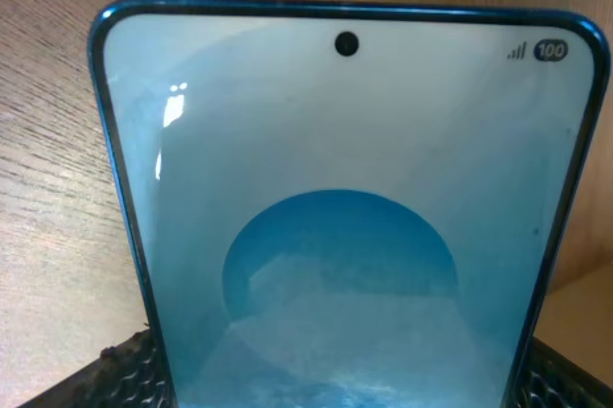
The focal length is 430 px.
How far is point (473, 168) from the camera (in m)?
0.07
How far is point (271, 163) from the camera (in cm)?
7.0
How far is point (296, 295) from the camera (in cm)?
8.2
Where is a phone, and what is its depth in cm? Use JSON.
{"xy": [349, 139], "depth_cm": 6.9}
